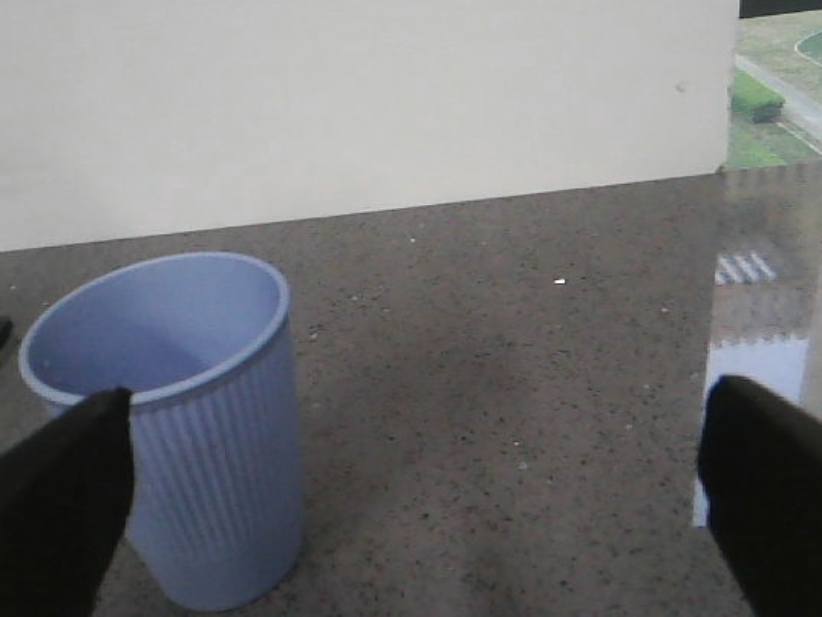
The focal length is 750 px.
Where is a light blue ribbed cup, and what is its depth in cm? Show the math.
Location: (182, 329)
Edges: (115, 271), (298, 548)
Span in pixels = √((298 - 115)² + (548 - 271)²) = 332 px
Real span ≈ 12.0 cm
Distance from the camera = focal length · real span / span in pixels = 750 · 12.0 / 332 = 27.1 cm
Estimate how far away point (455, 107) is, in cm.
51.3
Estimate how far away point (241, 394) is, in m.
0.222
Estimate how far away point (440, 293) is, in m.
0.439
